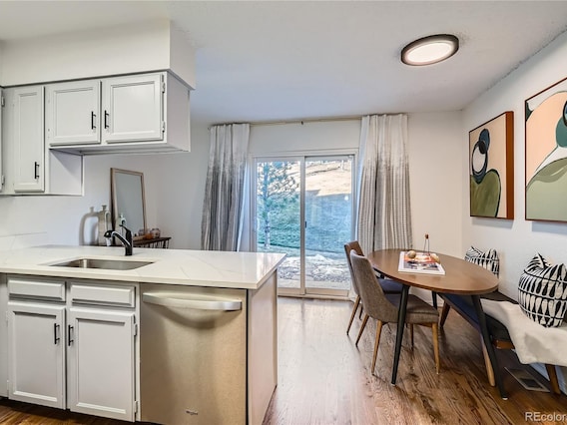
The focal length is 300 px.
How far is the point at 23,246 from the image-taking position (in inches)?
94.5

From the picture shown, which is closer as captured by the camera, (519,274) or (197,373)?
(197,373)

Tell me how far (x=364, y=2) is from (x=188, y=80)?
49.8 inches

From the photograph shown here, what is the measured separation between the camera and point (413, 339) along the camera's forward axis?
2815mm

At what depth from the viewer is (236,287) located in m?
1.49

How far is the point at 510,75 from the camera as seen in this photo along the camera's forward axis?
2703 millimetres

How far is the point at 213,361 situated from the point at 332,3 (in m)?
2.13

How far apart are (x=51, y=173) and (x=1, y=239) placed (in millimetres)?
715

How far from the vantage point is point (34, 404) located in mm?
1806

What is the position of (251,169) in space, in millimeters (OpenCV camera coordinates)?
(-476, -621, 4221)

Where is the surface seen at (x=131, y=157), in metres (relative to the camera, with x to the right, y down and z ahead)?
(-2.02, -0.73, 3.82)

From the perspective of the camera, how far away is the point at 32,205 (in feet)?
8.20

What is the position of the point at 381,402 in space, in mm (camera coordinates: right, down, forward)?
(635, 1240, 1962)

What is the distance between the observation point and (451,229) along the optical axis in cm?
382

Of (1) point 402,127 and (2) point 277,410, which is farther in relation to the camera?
(1) point 402,127

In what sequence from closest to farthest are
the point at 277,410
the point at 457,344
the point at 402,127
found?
the point at 277,410 < the point at 457,344 < the point at 402,127

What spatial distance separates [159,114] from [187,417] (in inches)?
71.5

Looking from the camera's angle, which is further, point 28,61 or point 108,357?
point 28,61

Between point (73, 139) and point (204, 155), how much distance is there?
2.35 meters

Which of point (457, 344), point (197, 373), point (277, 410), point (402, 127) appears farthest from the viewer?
point (402, 127)

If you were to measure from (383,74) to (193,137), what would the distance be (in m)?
2.77

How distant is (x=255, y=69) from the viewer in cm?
257

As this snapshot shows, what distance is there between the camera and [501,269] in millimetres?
2823
